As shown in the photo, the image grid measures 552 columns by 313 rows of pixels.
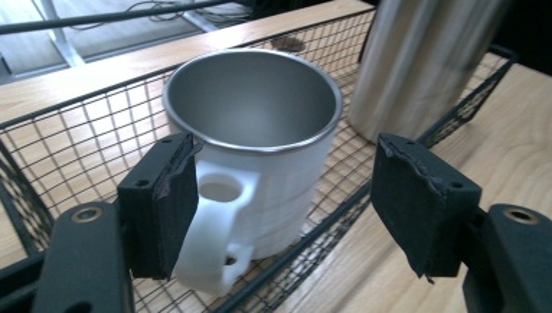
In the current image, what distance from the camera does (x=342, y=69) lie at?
0.391 metres

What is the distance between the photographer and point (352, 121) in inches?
11.85

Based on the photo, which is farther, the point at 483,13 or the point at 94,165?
the point at 94,165

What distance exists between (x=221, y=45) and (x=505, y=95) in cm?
35.8

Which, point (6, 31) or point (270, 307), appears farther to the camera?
point (270, 307)

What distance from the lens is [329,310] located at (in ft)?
0.597

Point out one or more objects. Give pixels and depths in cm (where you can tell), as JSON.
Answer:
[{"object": "wire basket", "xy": [48, 152]}, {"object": "white mug", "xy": [254, 152], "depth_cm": 12.3}]

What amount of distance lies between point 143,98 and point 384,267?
0.263m

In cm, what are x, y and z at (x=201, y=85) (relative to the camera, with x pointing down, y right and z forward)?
(-3.9, -4.2, 17.3)

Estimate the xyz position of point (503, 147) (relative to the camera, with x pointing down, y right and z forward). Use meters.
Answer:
(-0.008, 0.223, 0.313)

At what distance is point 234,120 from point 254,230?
0.069m

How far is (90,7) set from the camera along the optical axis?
1872 mm

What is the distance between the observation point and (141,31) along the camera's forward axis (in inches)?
68.30

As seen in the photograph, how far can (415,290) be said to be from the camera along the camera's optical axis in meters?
0.197

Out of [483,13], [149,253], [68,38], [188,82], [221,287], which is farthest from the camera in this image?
[68,38]

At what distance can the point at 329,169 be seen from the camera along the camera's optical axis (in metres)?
0.261

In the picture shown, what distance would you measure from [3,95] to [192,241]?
0.309 metres

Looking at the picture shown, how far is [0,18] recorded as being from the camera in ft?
5.352
